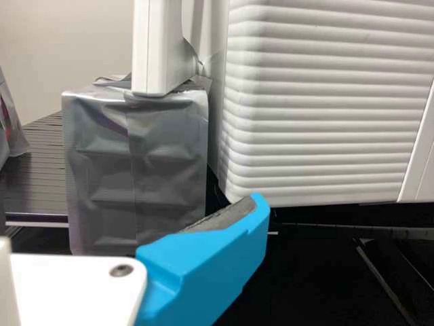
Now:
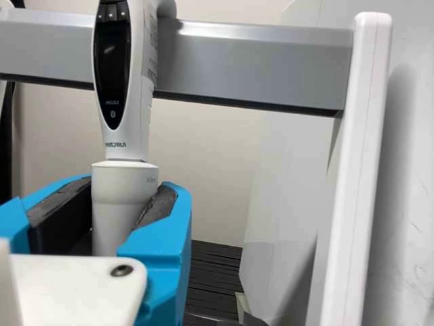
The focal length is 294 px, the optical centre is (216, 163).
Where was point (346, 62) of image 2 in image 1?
out of view
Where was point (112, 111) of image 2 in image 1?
out of view
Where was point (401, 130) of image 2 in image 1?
out of view
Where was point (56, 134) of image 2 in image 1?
out of view
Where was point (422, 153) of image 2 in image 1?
out of view
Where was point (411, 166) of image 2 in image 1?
out of view
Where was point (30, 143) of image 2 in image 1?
out of view
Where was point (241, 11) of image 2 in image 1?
out of view
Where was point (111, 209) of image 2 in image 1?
out of view
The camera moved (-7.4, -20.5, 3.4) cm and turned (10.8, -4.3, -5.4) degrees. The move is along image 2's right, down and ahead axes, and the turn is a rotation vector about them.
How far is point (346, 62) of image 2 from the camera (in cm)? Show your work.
Match in image 1: out of view, so can't triangulate
Depth by eye ≈ 17.7 cm
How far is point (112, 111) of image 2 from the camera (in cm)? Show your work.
Match in image 1: out of view, so can't triangulate
Depth by eye ≈ 11.6 cm
